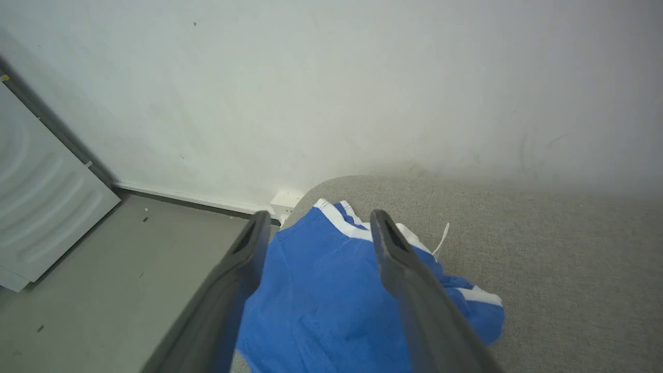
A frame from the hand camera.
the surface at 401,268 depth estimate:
7.7 centimetres.
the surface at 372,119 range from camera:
43.7 centimetres.
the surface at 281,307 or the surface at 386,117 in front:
The surface at 281,307.
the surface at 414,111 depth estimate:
39.8 centimetres.
